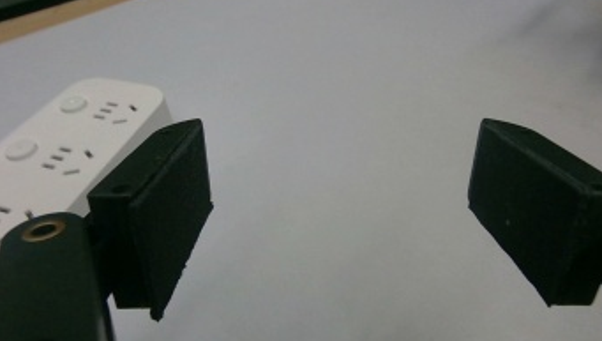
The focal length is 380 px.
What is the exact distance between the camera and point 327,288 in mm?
184

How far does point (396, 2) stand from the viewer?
0.421m

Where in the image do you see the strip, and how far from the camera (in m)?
(18, 168), 0.203 m

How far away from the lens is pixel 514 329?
0.167 meters

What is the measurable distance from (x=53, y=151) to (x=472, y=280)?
0.750ft

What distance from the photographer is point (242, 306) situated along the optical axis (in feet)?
0.589

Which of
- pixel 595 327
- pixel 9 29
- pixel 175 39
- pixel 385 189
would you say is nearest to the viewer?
pixel 595 327

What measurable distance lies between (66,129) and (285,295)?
15.8cm

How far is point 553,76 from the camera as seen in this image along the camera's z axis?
1.018 ft

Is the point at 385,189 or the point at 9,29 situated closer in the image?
the point at 385,189

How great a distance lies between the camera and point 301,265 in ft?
0.636

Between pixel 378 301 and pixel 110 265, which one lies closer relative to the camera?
pixel 110 265

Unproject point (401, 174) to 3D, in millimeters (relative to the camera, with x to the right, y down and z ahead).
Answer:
(63, 2, 236)

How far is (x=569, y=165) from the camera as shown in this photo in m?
0.077

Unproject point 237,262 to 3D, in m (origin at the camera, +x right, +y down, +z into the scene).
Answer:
(-0.032, 0.046, 0.196)

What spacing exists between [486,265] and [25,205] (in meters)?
0.225

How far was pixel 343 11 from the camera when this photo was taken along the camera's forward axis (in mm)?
405

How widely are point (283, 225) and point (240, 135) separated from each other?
0.083m
